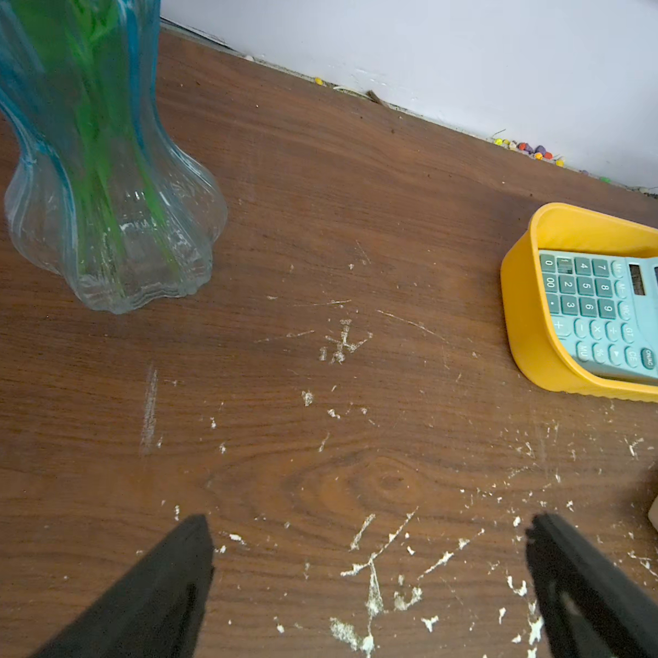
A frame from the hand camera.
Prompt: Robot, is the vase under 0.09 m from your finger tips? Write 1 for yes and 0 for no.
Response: 0

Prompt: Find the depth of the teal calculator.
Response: Looks like 0.33 m.

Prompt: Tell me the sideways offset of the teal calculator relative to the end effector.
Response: Around 0.24 m to the right.

